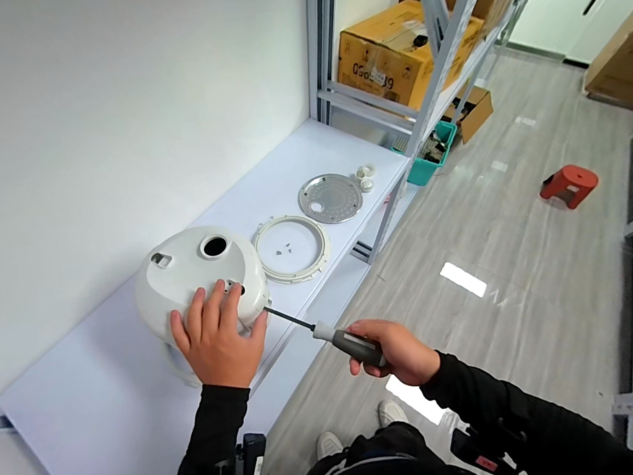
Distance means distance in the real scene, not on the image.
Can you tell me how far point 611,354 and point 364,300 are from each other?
136.6cm

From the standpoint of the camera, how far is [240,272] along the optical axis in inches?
17.37

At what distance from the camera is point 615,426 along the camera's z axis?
1.277 m

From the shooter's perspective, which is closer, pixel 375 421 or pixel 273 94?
pixel 273 94

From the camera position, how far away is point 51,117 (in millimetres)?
668

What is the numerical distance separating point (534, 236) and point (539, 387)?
44.68 inches

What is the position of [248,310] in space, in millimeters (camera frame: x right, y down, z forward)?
(-106, 113, 421)

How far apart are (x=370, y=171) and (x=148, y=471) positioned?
89.1cm

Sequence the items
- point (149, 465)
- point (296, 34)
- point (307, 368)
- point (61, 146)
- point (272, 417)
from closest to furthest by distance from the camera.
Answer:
point (149, 465)
point (61, 146)
point (296, 34)
point (272, 417)
point (307, 368)

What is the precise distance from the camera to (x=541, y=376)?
4.717ft

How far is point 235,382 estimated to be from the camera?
0.374 m

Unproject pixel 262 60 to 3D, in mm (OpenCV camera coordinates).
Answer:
(-160, -527, 805)

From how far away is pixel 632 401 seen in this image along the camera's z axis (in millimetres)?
1254

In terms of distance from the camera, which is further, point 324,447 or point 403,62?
point 324,447

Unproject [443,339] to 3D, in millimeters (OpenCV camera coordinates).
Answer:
(730, 583, 1551)

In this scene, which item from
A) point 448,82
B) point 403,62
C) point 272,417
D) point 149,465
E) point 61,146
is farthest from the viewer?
point 272,417

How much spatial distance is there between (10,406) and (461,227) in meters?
2.351

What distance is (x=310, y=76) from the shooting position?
910mm

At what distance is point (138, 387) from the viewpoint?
21.79 inches

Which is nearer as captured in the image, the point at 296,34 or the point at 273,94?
the point at 296,34

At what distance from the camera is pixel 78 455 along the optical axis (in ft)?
1.636

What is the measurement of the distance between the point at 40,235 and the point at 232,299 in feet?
1.954

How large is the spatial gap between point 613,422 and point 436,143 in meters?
1.740
